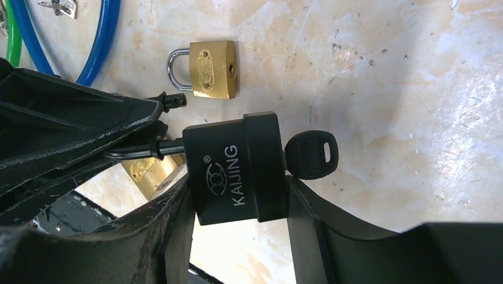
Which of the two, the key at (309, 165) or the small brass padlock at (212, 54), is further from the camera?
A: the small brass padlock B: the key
A: the small brass padlock
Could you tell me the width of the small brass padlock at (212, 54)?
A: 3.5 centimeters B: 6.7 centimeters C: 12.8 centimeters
A: 3.5 centimeters
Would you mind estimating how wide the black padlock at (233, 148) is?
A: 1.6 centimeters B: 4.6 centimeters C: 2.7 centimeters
B: 4.6 centimeters
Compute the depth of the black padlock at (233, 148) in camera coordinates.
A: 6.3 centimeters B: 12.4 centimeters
B: 12.4 centimeters
